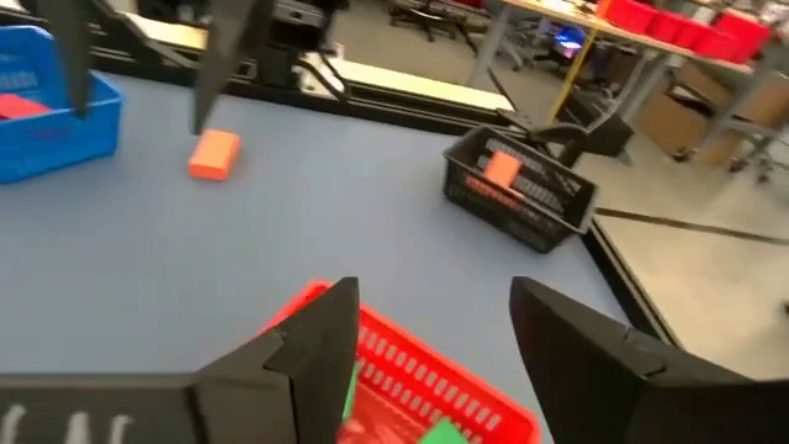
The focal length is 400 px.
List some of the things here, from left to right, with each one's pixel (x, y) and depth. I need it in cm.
1. red block: [11, 105]; 34.2 cm
2. blue plastic basket: [30, 64]; 37.3 cm
3. red plastic bin: [403, 387]; 24.8 cm
4. orange block: [502, 169]; 45.2 cm
5. office chair: [525, 30]; 365.2 cm
6. black plastic basket: [556, 204]; 46.5 cm
7. red plastic bin: [665, 26]; 213.6 cm
8. cardboard box: [673, 125]; 299.7 cm
9. red plastic bin: [690, 32]; 215.4 cm
10. red plastic bin: [715, 45]; 219.8 cm
11. red plastic bin: [750, 36]; 217.9 cm

